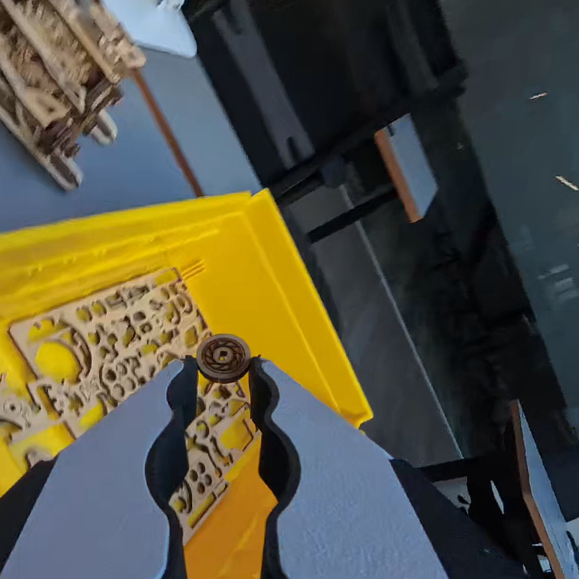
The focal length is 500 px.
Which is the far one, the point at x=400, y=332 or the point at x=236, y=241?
The farther one is the point at x=400, y=332.
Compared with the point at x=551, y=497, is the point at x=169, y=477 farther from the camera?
Nope
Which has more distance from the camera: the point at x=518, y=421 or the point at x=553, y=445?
the point at x=553, y=445
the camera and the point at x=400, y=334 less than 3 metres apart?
Nope
